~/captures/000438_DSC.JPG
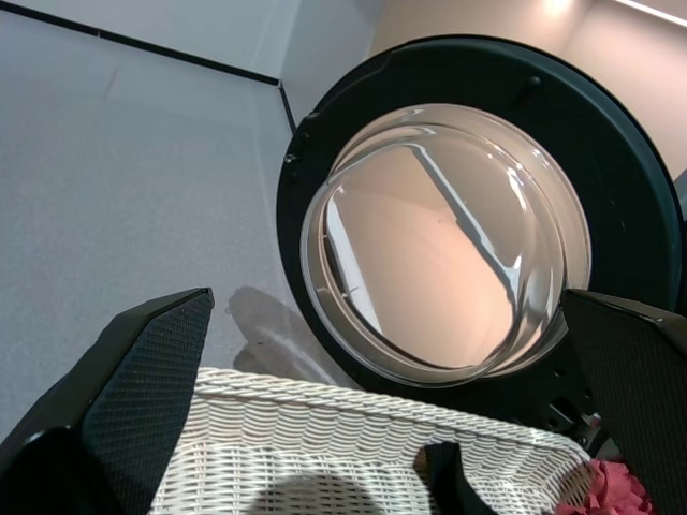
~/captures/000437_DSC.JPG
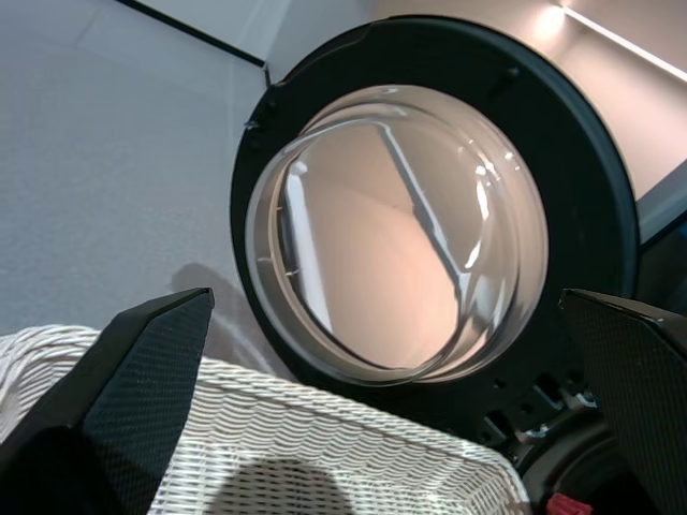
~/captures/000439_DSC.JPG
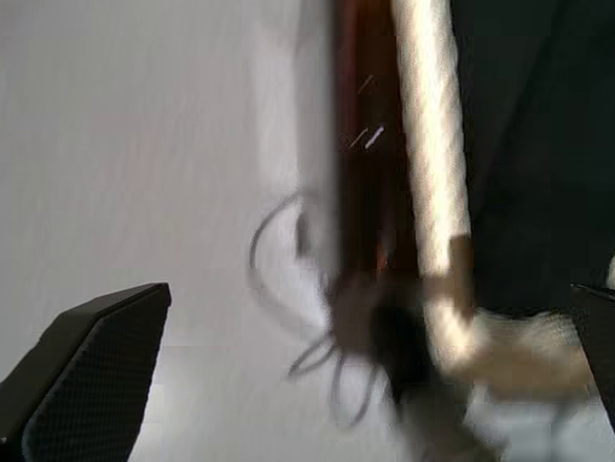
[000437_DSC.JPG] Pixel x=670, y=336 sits 75mm from the camera.
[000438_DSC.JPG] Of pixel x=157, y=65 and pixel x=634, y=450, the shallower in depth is pixel x=634, y=450.
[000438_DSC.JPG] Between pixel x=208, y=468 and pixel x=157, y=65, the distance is 1471mm.
